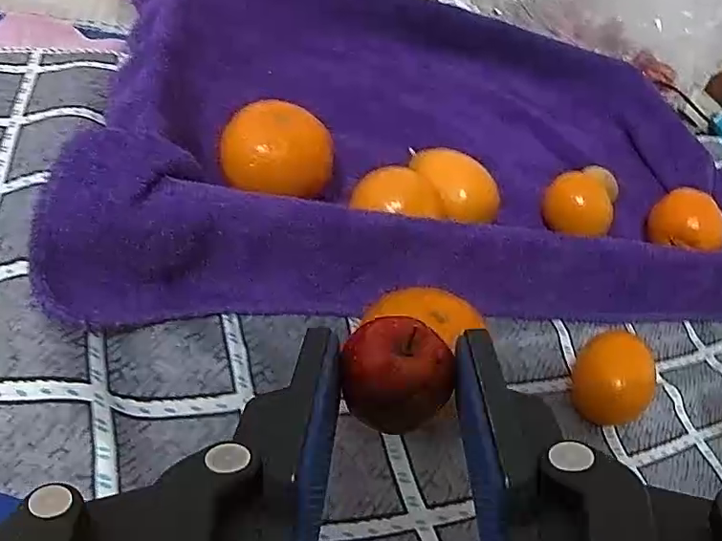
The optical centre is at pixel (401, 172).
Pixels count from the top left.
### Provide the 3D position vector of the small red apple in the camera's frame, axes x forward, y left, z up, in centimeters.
(11.0, 0.0, -3.2)

